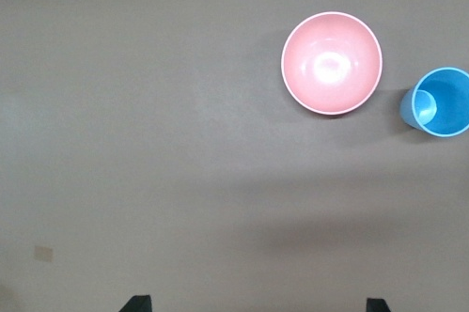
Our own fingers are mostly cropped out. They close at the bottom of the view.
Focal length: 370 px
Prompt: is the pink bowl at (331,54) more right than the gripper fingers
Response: Yes.

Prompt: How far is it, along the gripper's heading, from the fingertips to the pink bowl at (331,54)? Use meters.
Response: Approximately 0.386 m.

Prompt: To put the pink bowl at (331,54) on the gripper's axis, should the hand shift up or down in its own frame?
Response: Up.

